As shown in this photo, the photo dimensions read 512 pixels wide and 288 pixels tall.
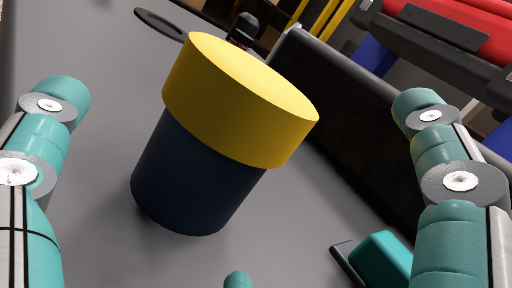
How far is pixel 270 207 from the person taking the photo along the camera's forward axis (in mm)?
358

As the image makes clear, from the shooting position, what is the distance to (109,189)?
23.7 cm

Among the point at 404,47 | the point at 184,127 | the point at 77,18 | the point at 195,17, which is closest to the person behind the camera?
the point at 184,127

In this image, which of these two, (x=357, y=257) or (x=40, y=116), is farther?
(x=357, y=257)

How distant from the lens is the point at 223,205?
237 mm

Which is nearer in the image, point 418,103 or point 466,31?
point 418,103

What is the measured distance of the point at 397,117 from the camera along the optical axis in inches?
4.39

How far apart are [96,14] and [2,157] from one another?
0.648 meters

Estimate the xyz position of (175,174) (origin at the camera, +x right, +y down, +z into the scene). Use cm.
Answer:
(-6.4, 2.4, 21.8)

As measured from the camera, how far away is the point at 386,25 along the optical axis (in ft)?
9.567

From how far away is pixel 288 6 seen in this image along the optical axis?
566.7cm

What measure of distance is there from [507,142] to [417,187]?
2828 mm

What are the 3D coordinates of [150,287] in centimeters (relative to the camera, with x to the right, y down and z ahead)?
(-7.3, 10.0, 19.0)

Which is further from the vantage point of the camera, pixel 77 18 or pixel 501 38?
pixel 501 38

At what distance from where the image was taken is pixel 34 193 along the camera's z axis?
2.46 inches

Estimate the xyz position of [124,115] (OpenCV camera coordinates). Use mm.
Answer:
(-163, -35, 340)

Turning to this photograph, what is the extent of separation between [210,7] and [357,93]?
19.406 feet

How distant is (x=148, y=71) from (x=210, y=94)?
1.192 ft

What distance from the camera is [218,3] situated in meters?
6.113

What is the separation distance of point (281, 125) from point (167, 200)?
0.376 ft

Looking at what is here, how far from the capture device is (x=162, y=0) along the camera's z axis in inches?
48.07

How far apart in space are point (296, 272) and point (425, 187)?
24.8 cm

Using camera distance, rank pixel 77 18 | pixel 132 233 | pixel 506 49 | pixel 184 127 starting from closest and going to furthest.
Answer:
pixel 184 127 → pixel 132 233 → pixel 77 18 → pixel 506 49
